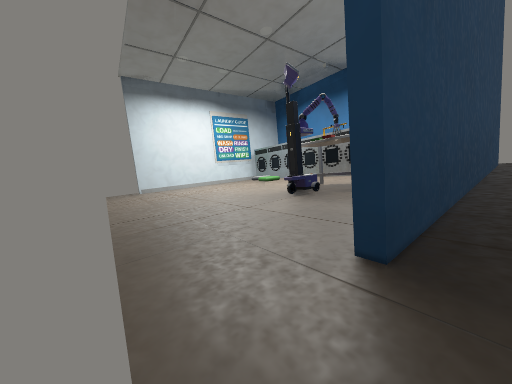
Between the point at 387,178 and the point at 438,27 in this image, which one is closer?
the point at 387,178

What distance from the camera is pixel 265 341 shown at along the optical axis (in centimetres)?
46.5

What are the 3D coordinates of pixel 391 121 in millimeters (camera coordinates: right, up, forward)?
(492, 256, 727)

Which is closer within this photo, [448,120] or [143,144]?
[448,120]

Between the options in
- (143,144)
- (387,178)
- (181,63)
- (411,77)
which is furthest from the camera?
(143,144)

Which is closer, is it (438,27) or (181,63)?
(438,27)

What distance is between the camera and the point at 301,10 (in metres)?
3.783

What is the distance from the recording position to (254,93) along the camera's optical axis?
25.254ft

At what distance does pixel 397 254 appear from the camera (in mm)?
807

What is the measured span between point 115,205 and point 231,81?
16.758ft

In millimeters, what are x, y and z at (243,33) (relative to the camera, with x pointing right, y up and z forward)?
(-266, 3374, 4264)

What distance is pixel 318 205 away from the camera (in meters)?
1.905

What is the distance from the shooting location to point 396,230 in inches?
31.19

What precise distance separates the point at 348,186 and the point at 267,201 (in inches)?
57.40

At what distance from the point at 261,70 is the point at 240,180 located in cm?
379.3

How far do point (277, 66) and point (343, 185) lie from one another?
442.1 cm

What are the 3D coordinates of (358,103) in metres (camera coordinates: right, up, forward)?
(0.379, 0.327, 0.741)

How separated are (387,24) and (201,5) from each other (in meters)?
4.062

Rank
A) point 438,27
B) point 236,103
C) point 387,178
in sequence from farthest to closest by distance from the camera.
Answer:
point 236,103
point 438,27
point 387,178

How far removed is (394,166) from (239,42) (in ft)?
16.754

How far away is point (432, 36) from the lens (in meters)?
1.003

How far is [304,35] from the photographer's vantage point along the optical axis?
4.524 metres

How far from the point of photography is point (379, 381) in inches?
14.15
